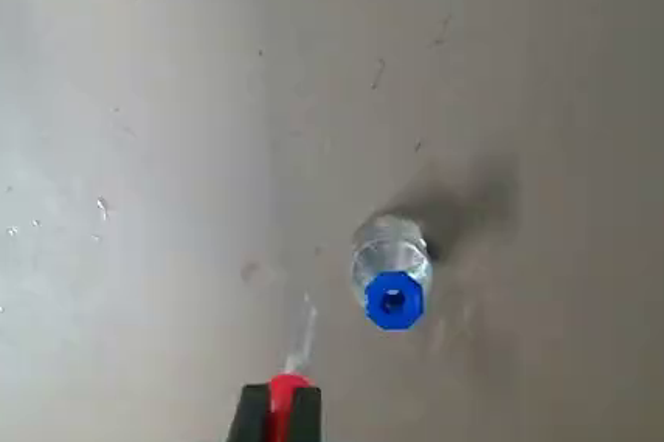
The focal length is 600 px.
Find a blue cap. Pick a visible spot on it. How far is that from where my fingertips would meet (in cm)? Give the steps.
Where the fingertips would meet: at (283, 414), depth ≈ 15.6 cm
Blue cap: at (396, 298), depth ≈ 36.8 cm
Ahead = object depth - fingertip depth = 36.8 - 15.6 = 21.2 cm
Right of the fingertips ≈ 5.7 cm
Down from the fingertips ≈ 0.3 cm
Distance = √(ahead² + right² + down²) = √(21.2² + 5.7² + 0.3²) = 22.0 cm
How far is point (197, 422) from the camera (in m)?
0.510
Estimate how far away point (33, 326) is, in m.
0.495
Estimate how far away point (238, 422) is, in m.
0.127
